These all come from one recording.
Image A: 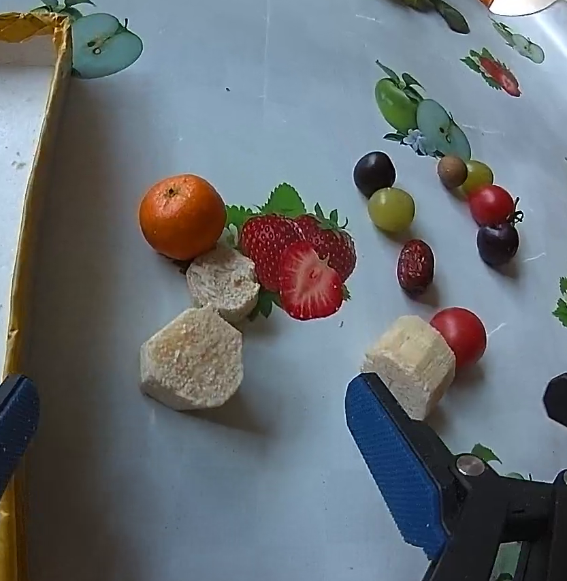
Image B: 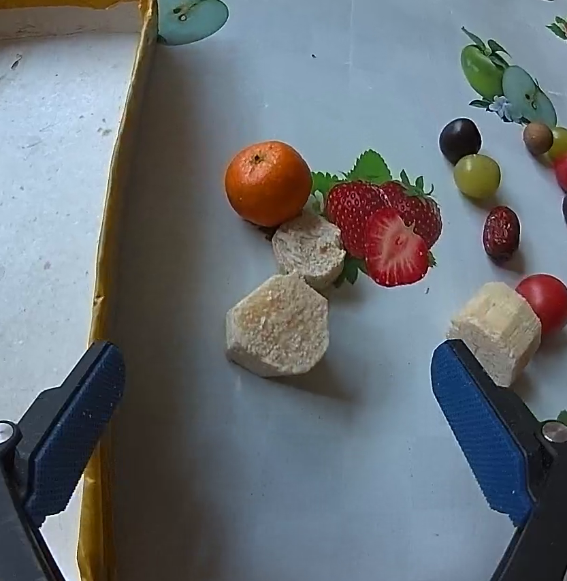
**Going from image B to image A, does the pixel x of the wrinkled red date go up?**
no

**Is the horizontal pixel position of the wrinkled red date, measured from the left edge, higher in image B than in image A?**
yes

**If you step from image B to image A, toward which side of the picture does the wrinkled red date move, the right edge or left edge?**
left edge

